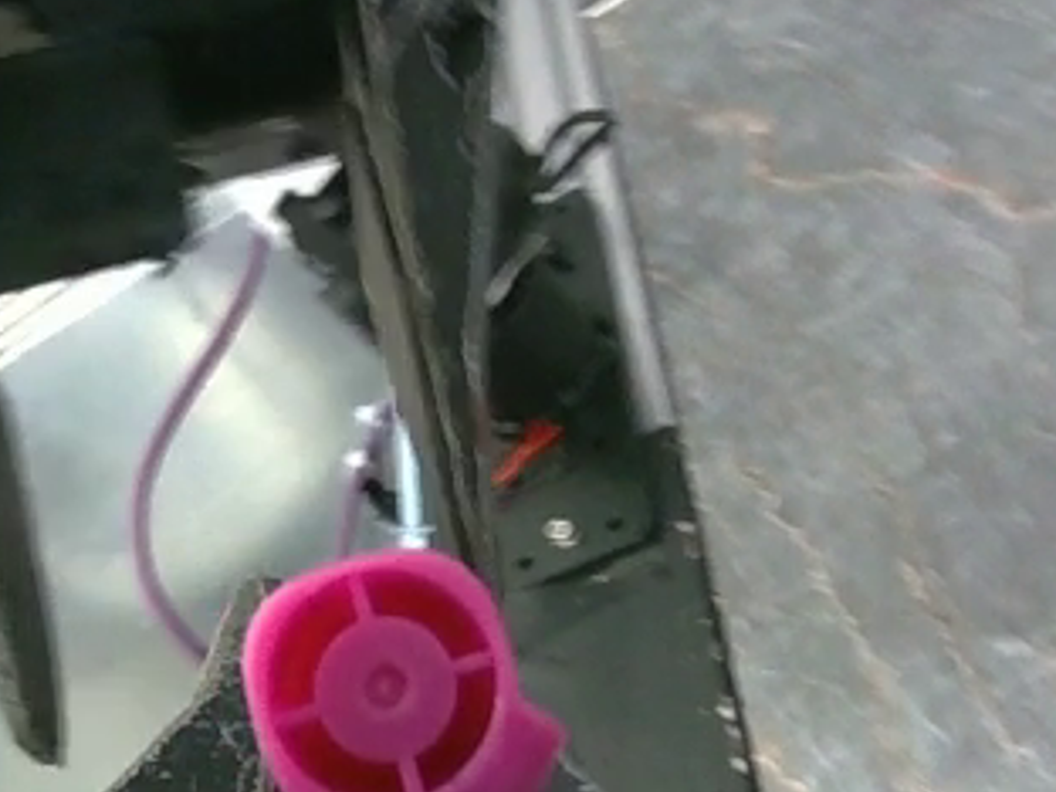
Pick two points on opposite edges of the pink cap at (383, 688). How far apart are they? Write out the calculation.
True span ≈ 1.8 cm
Edge pixels: (249, 702), (515, 676)
Span in pixels = √((515 - 249)² + (702 - 676)²) = 267 px
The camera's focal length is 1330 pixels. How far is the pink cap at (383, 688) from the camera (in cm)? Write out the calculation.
Depth = focal length · true span / span in pixels = 1330 · 1.8 / 267 = 9.0 cm
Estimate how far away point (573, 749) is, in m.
0.463
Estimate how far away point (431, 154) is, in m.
0.158
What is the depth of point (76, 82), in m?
0.171
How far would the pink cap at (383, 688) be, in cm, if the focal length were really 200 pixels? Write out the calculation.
Depth = focal length · true span / span in pixels = 200 · 1.8 / 267 = 1.3 cm
